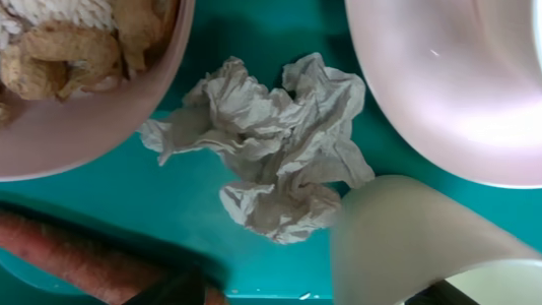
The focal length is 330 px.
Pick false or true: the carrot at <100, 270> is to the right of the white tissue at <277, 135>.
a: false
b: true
a
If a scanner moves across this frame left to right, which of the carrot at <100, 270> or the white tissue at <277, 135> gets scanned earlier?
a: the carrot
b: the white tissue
a
